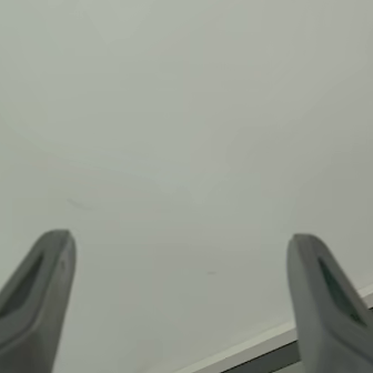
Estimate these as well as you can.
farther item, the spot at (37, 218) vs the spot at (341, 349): spot at (37, 218)
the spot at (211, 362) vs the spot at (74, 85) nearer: spot at (74, 85)
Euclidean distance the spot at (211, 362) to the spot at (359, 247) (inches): 11
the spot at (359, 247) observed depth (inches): 26
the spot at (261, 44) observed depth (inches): 21
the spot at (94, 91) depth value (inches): 23
